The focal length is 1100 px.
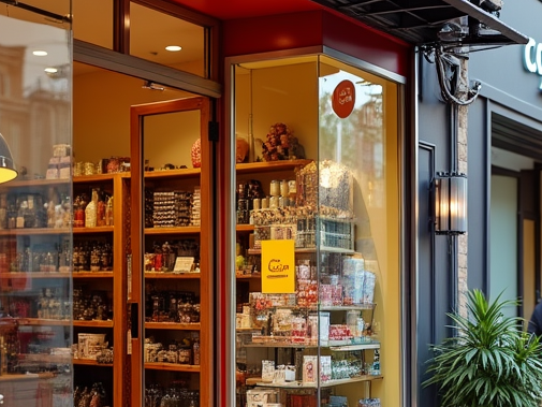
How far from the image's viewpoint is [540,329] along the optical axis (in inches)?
381

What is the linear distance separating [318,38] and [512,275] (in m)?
6.37

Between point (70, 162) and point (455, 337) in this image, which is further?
point (455, 337)

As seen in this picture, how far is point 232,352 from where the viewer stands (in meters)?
7.66

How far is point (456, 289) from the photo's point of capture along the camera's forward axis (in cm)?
906

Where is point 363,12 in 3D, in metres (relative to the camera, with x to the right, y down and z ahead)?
(0.63, -1.30, 7.62)

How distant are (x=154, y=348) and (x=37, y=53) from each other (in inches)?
119

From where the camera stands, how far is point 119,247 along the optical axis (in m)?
9.04

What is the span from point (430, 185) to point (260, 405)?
7.33 feet

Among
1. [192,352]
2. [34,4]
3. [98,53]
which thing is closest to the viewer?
[34,4]

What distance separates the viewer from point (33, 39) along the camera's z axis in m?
5.59

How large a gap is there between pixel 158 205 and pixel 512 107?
3.77 meters

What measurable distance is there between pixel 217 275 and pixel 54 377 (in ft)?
7.62

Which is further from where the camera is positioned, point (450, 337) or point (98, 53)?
point (450, 337)

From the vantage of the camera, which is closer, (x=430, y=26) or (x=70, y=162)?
(x=70, y=162)

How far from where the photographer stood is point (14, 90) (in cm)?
561

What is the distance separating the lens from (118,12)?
688cm

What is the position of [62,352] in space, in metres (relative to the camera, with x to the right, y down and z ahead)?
(-1.07, 0.77, 5.61)

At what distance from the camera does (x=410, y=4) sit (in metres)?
7.62

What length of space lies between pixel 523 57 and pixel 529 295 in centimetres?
395

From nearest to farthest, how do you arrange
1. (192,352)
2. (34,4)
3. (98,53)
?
(34,4) < (98,53) < (192,352)

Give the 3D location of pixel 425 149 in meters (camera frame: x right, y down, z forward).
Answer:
(1.19, -0.41, 8.67)

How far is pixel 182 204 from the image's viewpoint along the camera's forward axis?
8.05 m
